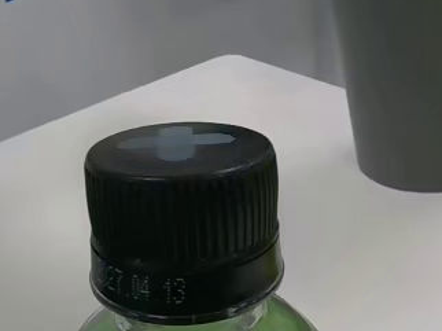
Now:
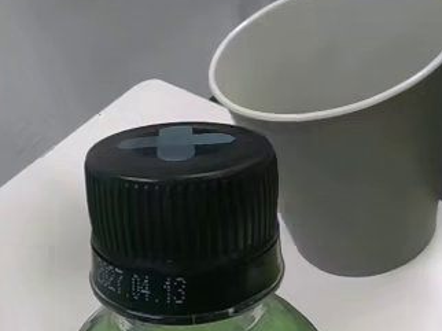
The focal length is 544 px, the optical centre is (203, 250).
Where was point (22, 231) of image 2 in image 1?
[82, 146]
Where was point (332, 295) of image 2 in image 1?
[393, 205]
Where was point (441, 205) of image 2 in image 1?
out of view
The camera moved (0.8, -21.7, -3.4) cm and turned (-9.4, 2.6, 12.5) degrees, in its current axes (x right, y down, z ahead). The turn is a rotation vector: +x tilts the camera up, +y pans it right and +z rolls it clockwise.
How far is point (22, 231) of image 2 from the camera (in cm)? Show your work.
Same point in image 1: (82, 146)
Lens distortion: small
With the camera's turn undone = (82, 146) rotated by (9.4, -2.6, -12.5) degrees = (19, 82)
Disparity in y = 82 - 231 = -149 px
Pixels from centre = 82 - 250 = -168 px
Depth = (focal length * move down - pixels from centre * move ahead) / disparity = (544 * (-21.7) - (-168) * (-3.4)) / (-149) = (-11804.8 - 571.2) / (-149) = -12376 / (-149) = 83.1 cm
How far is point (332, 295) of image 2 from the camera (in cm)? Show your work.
Same point in image 1: (393, 205)
Lens distortion: small
With the camera's turn undone = (393, 205) rotated by (9.4, -2.6, -12.5) degrees = (347, 76)
Disparity in y = 76 - 295 = -219 px
Pixels from centre = 76 - 250 = -174 px
Depth = (focal length * move down - pixels from centre * move ahead) / disparity = (544 * (-21.7) - (-174) * (-3.4)) / (-219) = (-11804.8 - 591.6) / (-219) = -12396.4 / (-219) = 56.6 cm
